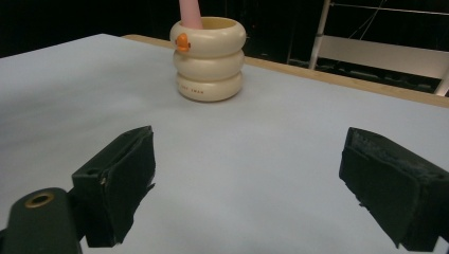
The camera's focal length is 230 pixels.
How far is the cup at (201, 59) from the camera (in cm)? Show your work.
True size: about 9.6 cm
Edge pixels: (173, 59), (244, 59)
Size in the image = 244 - 173 = 71 px
Depth = focal length * true size / size in the image = 230 * 9.6 / 71 = 31.1 cm
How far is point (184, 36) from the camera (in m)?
0.28
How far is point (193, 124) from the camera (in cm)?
28.6
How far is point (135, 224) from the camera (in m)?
0.18
